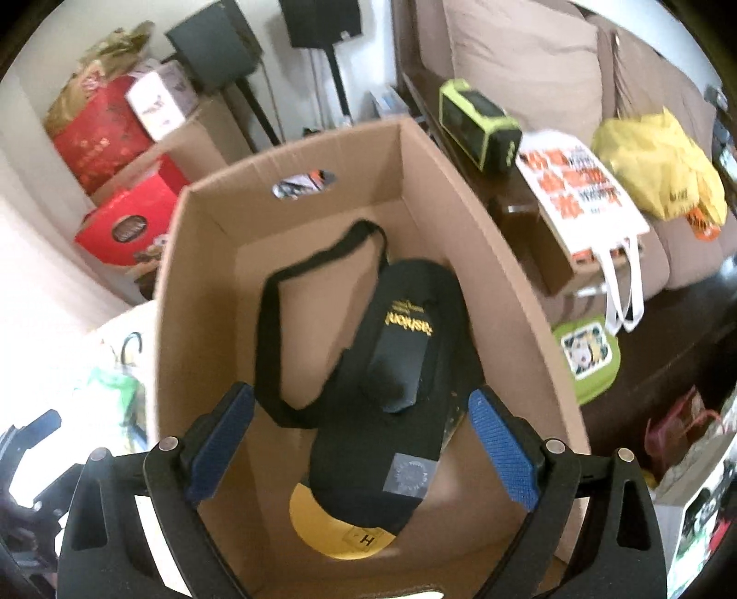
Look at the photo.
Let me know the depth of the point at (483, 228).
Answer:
6.1 inches.
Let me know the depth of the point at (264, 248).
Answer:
12.4 inches.
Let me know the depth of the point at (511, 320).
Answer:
5.7 inches.
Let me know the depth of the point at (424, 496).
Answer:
6.8 inches.
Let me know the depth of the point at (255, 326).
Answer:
10.7 inches.
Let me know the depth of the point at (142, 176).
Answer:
15.9 inches.
